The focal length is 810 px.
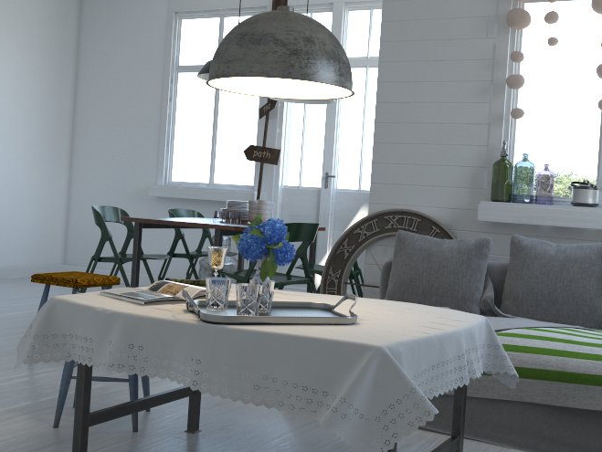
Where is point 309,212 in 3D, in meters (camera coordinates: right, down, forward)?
(0.09, -0.15, 8.87)

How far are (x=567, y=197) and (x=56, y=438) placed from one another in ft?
11.5

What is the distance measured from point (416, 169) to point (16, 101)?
19.1ft

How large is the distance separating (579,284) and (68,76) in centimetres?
761

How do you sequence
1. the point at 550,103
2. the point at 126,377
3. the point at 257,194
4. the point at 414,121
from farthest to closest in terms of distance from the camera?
1. the point at 257,194
2. the point at 414,121
3. the point at 550,103
4. the point at 126,377

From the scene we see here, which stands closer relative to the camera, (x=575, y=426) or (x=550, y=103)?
(x=575, y=426)

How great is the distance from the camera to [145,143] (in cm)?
990

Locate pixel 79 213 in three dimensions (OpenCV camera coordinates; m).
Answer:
(-2.83, -0.16, 10.40)

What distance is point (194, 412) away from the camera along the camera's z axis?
3.90 meters

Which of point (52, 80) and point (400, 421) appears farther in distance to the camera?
point (52, 80)

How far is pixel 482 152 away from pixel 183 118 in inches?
198

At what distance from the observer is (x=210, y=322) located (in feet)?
9.00

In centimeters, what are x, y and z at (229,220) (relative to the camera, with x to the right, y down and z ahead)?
(-315, -25, 3596)

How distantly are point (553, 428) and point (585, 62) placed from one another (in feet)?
8.40

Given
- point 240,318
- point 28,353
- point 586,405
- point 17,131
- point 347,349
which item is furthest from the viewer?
point 17,131

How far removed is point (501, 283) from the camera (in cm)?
498

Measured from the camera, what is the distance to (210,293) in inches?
117

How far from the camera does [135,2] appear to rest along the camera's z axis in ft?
32.7

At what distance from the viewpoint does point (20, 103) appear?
969 centimetres

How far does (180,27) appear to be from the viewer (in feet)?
31.9

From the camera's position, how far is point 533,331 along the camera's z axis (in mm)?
4242

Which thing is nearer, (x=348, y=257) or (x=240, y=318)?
(x=240, y=318)

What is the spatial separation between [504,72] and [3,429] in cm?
378
